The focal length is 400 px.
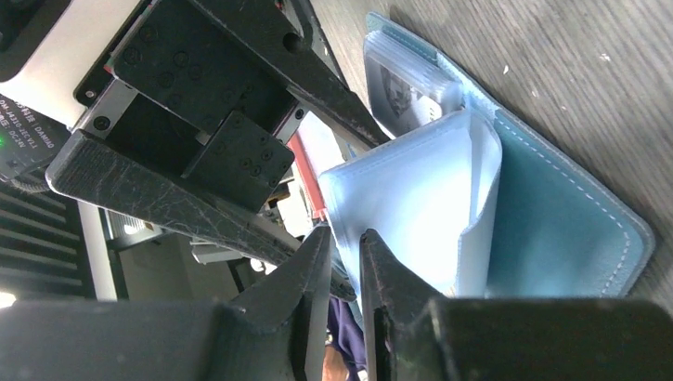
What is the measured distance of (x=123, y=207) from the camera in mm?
151

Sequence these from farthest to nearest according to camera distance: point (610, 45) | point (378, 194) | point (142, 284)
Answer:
point (142, 284), point (378, 194), point (610, 45)

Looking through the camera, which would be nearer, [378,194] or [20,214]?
[378,194]

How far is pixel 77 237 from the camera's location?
4.212m

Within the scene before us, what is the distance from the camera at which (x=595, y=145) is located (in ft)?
0.319

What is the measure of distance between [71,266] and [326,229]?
4.746 meters

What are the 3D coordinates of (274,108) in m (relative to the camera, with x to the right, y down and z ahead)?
(-0.030, -0.039, 0.194)

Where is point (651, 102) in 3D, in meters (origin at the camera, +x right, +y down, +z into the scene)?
(0.065, -0.018, 0.080)

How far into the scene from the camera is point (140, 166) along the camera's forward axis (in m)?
0.150

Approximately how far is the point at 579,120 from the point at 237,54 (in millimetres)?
130

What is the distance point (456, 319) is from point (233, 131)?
16.3 cm

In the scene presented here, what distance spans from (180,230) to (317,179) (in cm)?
62.7

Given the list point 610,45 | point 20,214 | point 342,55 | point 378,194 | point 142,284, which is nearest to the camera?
point 610,45

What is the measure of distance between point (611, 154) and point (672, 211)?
18mm

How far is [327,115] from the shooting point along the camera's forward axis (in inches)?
6.38

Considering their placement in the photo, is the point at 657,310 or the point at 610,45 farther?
the point at 610,45

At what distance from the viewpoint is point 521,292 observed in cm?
14.7

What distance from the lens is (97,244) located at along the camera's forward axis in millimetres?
4367

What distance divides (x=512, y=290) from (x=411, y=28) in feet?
0.383

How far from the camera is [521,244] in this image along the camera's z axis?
137 mm

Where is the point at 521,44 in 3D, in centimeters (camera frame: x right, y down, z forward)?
(5.2, -4.1, 11.1)

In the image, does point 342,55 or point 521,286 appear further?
point 342,55

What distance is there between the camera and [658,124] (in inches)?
3.13
